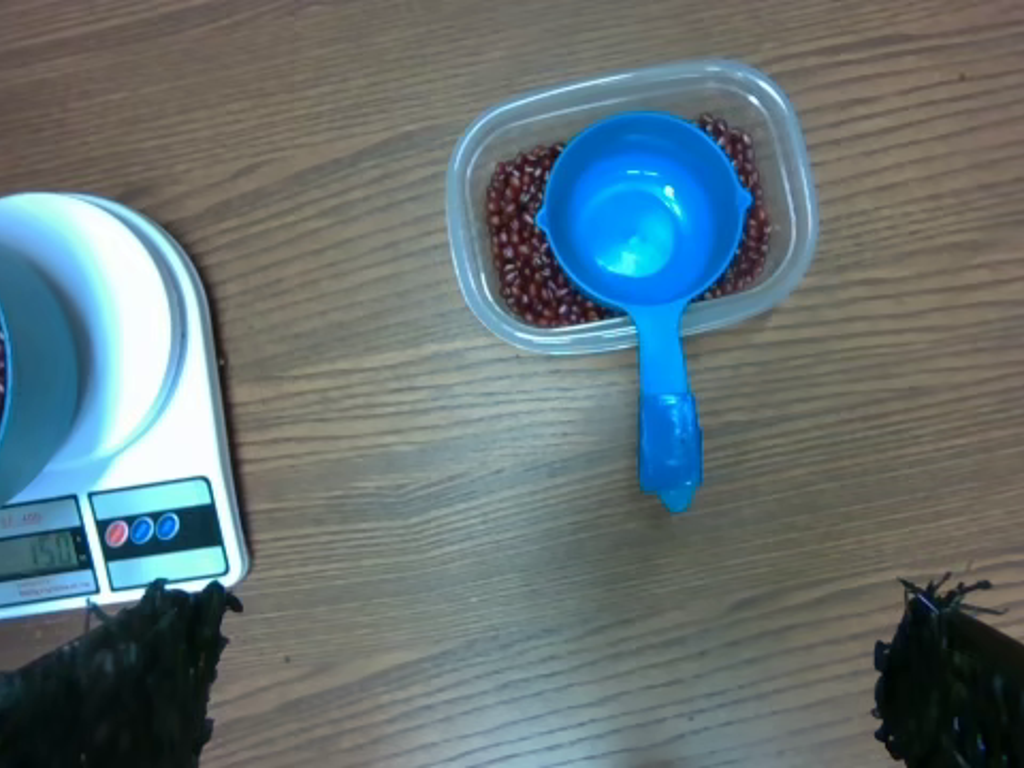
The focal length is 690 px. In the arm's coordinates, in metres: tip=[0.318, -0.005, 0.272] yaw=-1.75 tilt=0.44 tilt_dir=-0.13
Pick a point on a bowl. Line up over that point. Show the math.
Bowl: at (20, 470)
Spot straight below the gripper: (575, 453)
Offset right in the picture ≈ -0.247 m
Offset up in the picture ≈ -0.005 m
Picture right, in the arm's axes = (cos(yaw), sin(yaw)) = (cos(-1.75), sin(-1.75)) = (-0.178, -0.984)
Picture up, in the arm's axes = (-sin(yaw), cos(yaw)) = (0.984, -0.178)
Move = offset right * picture right + offset up * picture up = -0.247 * (-0.178, -0.984) + (-0.005) * (0.984, -0.178) = (0.039, 0.244) m
Goal = tip + move = (0.318, -0.005) + (0.039, 0.244) = (0.357, 0.239) m
Length of the move = sqrt(0.039^2 + 0.244^2) = 0.247 m
Lined up before moving (within 0.02 m)? 0.247 >= 0.02, so no
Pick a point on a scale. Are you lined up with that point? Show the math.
Scale: at (124, 519)
Spot straight below the gripper: (575, 453)
Offset right in the picture ≈ -0.239 m
Offset up in the picture ≈ -0.037 m
Picture right, in the arm's axes = (cos(yaw), sin(yaw)) = (cos(-1.75), sin(-1.75)) = (-0.178, -0.984)
Picture up, in the arm's axes = (-sin(yaw), cos(yaw)) = (0.984, -0.178)
Move = offset right * picture right + offset up * picture up = -0.239 * (-0.178, -0.984) + (-0.037) * (0.984, -0.178) = (0.006, 0.242) m
Goal = tip + move = (0.318, -0.005) + (0.006, 0.242) = (0.324, 0.237) m
Length of the move = sqrt(0.006^2 + 0.242^2) = 0.242 m
Lined up (within 0.02 m)? 0.242 >= 0.02, so no
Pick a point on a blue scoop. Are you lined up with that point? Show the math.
Blue scoop: at (645, 195)
Spot straight below the gripper: (575, 453)
Offset right in the picture ≈ 0.033 m
Offset up in the picture ≈ 0.130 m
Picture right, in the arm's axes = (cos(yaw), sin(yaw)) = (cos(-1.75), sin(-1.75)) = (-0.178, -0.984)
Picture up, in the arm's axes = (-sin(yaw), cos(yaw)) = (0.984, -0.178)
Move = offset right * picture right + offset up * picture up = 0.033 * (-0.178, -0.984) + 0.130 * (0.984, -0.178) = (0.122, -0.056) m
Goal = tip + move = (0.318, -0.005) + (0.122, -0.056) = (0.440, -0.061) m
Length of the move = sqrt(0.122^2 + (-0.056)^2) = 0.134 m
Lined up (within 0.02 m)? 0.134 >= 0.02, so no
